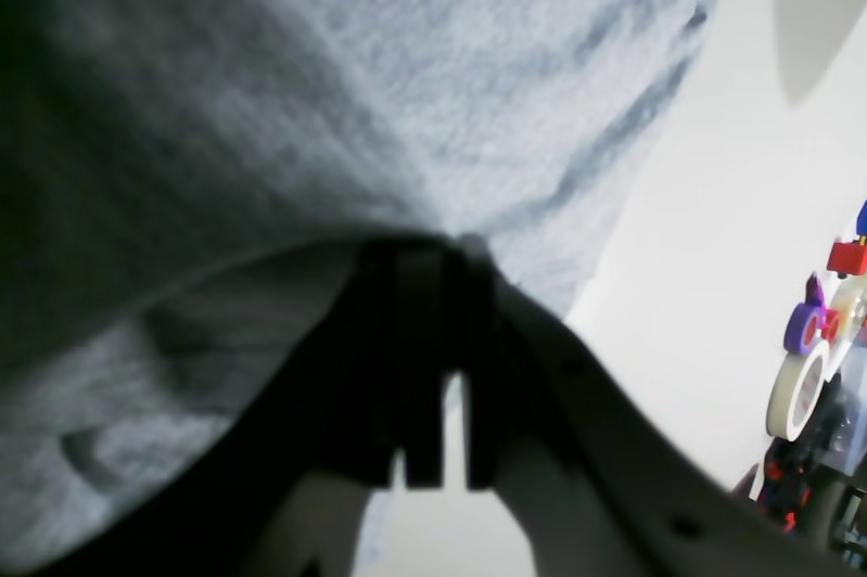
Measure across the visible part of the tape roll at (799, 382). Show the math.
True size ≈ 10.0 cm
Edge pixels: (781, 438), (810, 349)
Size in pixels = √((810 − 781)² + (438 − 349)²) = 94 px
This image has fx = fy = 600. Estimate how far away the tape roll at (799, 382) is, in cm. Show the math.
Depth = focal length × true size ÷ size in pixels = 600 × 10.0 ÷ 94 = 63.8 cm
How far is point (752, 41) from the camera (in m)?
0.370
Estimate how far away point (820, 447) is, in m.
0.731
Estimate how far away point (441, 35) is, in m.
0.185
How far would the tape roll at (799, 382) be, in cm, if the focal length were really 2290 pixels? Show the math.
Depth = focal length × true size ÷ size in pixels = 2290 × 10.0 ÷ 94 = 243.6 cm
